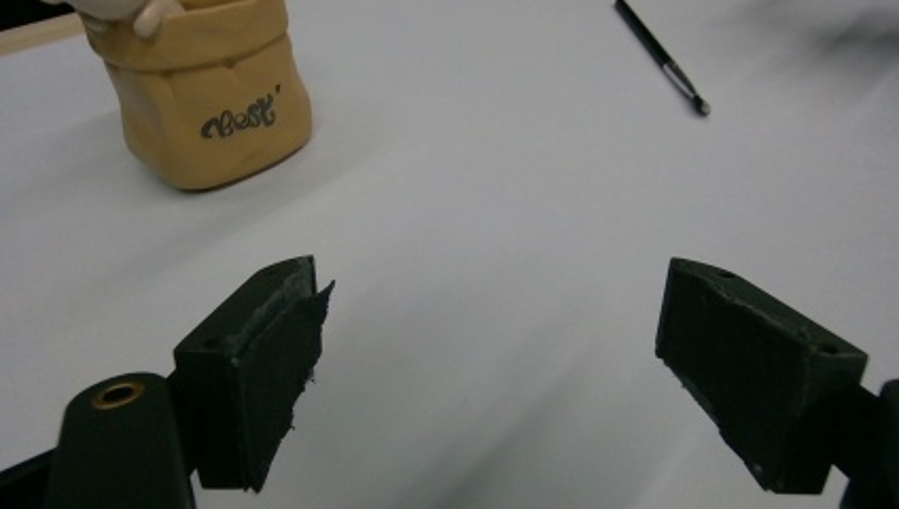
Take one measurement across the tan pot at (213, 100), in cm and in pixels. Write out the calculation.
Actual size ≈ 7.4 cm
Edges: (119, 105), (294, 61)
Size in the image = √((294 - 119)² + (105 - 61)²) = 180 px
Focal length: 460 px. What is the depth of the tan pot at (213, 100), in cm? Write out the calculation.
Distance from the camera = focal length · actual size / size in the image = 460 · 7.4 / 180 = 18.9 cm
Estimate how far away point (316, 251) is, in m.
0.199
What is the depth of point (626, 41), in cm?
33.0
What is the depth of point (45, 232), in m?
0.201
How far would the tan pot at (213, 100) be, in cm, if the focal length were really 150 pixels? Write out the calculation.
Distance from the camera = focal length · actual size / size in the image = 150 · 7.4 / 180 = 6.2 cm
